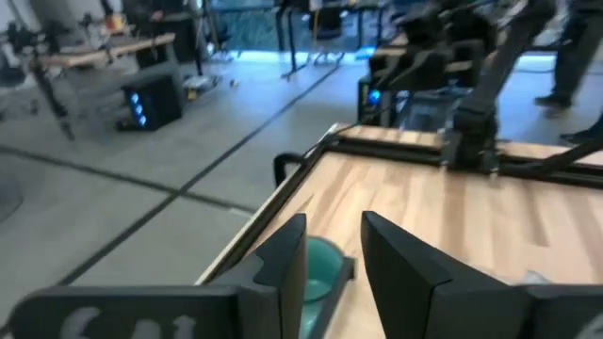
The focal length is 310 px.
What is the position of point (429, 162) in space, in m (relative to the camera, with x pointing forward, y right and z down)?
(0.762, 0.312, -0.026)

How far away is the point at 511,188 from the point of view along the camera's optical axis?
2.163 feet

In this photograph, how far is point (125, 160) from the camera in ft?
9.222

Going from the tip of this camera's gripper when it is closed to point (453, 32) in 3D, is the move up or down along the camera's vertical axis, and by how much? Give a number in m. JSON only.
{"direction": "up", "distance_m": 0.238}

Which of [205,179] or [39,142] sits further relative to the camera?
[39,142]

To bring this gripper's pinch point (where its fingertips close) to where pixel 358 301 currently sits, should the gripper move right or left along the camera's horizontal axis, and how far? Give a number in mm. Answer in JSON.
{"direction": "right", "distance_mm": 71}

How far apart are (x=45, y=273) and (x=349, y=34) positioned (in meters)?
4.654

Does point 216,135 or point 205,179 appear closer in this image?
point 205,179

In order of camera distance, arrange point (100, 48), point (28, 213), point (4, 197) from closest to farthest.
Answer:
point (28, 213), point (4, 197), point (100, 48)

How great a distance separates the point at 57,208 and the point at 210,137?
1362 mm

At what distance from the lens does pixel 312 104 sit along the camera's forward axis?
3.668 metres

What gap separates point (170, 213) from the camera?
2.078 m

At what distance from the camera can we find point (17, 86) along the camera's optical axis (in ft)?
13.004

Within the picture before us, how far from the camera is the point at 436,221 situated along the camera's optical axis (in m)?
0.592

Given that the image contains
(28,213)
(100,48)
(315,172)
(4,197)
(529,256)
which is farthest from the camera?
(100,48)

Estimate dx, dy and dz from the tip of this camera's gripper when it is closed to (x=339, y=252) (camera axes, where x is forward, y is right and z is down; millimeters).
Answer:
(311, 38, 91)

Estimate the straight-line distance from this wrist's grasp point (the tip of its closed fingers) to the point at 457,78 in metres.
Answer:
0.419

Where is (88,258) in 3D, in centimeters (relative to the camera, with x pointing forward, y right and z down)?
(176.5, -126.5, 50.1)

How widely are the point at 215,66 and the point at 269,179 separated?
4007mm

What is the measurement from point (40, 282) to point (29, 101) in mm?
3800

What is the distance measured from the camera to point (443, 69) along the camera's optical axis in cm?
43.7

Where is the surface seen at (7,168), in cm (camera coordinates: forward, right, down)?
(283.9, -279.3, -4.3)

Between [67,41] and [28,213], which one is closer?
[28,213]

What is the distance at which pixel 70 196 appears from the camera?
7.746ft

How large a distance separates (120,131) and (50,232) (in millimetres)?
1698

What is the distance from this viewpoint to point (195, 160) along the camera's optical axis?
2.708m

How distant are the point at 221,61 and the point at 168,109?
2.677m
